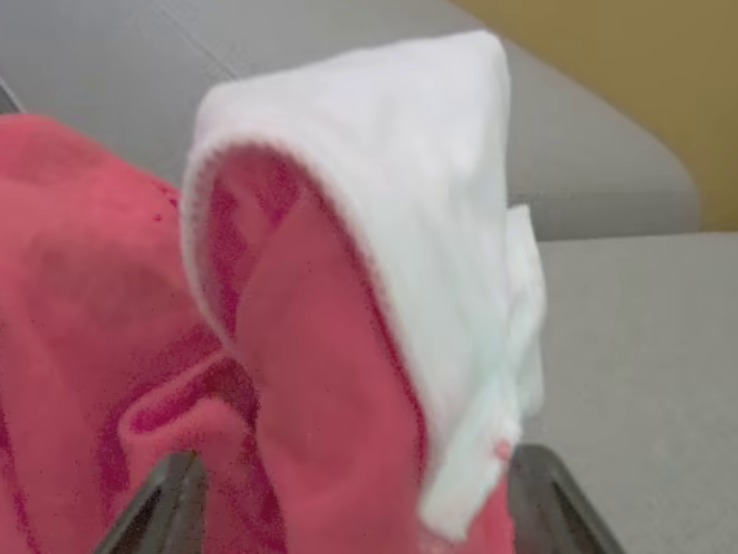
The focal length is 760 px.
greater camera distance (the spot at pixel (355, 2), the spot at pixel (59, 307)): spot at pixel (355, 2)
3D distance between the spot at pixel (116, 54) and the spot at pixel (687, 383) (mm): 636
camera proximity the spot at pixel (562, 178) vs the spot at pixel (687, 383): spot at pixel (687, 383)
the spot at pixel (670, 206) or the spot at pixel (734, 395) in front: spot at pixel (734, 395)
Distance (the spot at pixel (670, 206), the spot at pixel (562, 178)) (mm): 187
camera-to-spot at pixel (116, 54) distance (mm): 789
